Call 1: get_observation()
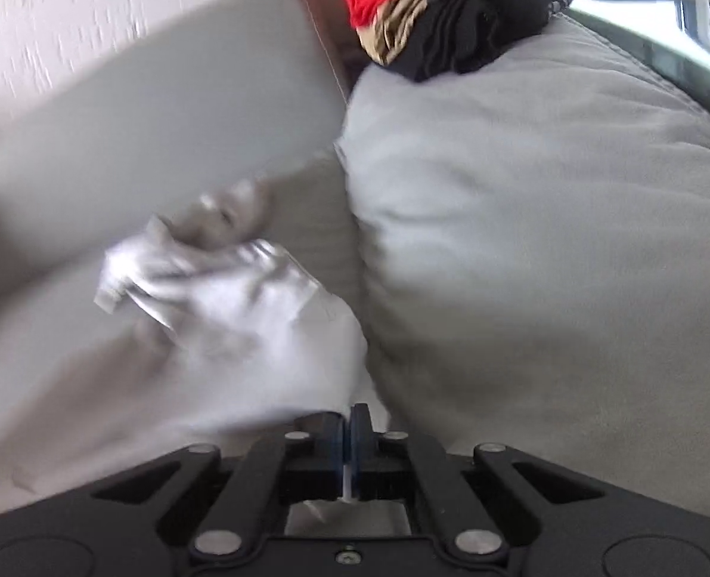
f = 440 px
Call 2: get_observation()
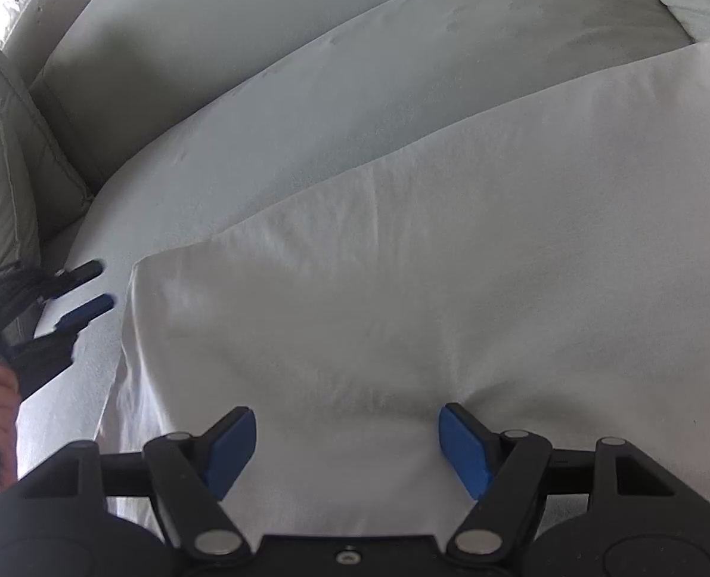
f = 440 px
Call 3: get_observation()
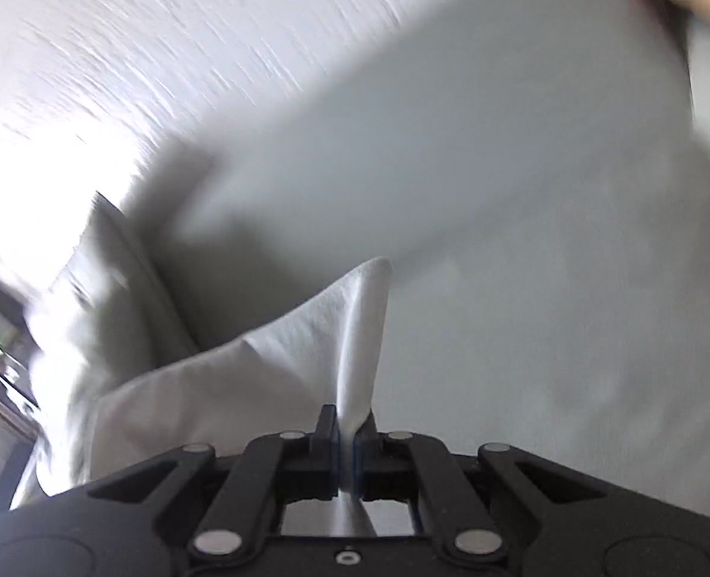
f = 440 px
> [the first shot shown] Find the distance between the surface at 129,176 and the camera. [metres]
About 0.555 metres
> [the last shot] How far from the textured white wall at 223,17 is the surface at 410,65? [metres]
About 0.347 metres
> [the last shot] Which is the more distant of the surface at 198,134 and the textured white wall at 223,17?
The surface at 198,134
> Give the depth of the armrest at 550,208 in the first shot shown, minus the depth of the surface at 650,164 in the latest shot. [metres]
-0.079 metres
